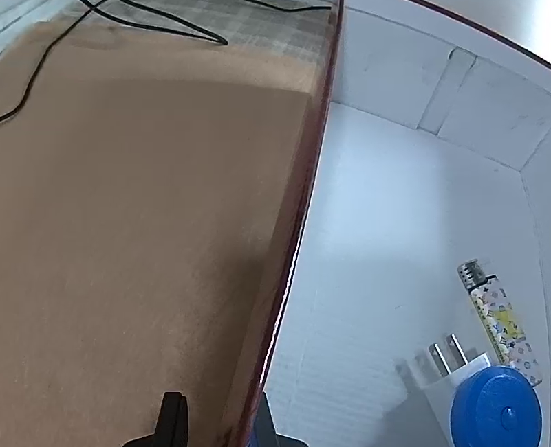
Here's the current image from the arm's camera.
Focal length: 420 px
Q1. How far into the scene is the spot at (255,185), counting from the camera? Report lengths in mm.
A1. 248 mm

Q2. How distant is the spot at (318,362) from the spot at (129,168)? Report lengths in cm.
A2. 15 cm

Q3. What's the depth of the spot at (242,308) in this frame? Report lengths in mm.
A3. 198 mm

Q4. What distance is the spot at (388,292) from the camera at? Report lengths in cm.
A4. 22 cm

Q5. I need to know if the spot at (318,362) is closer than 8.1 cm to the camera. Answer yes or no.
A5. No

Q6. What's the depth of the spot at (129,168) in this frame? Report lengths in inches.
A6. 9 in

